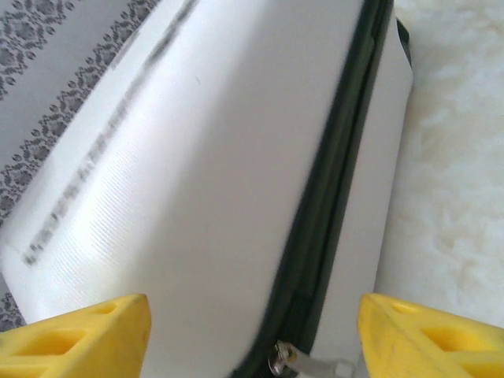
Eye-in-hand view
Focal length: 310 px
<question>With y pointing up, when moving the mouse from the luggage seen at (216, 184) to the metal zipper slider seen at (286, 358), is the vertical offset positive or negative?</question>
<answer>negative</answer>
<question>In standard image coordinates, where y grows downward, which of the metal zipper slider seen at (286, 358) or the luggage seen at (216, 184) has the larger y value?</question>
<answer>the metal zipper slider</answer>
